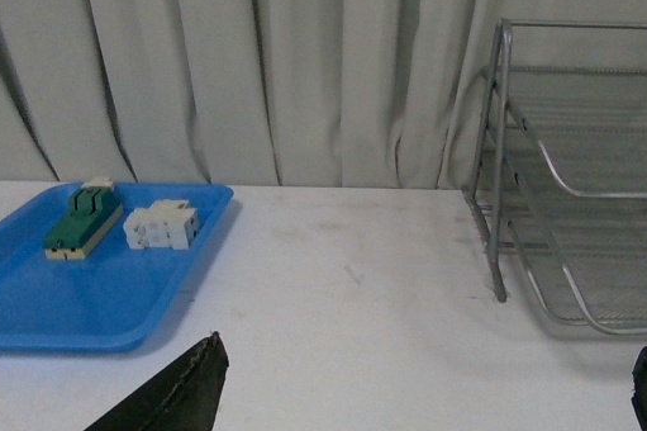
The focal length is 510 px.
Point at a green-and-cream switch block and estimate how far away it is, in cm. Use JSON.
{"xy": [79, 222], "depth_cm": 60.2}
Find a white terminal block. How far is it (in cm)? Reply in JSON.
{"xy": [162, 227], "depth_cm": 58.8}
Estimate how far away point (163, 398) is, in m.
0.078
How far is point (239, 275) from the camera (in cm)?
56.6
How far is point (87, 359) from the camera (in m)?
0.451
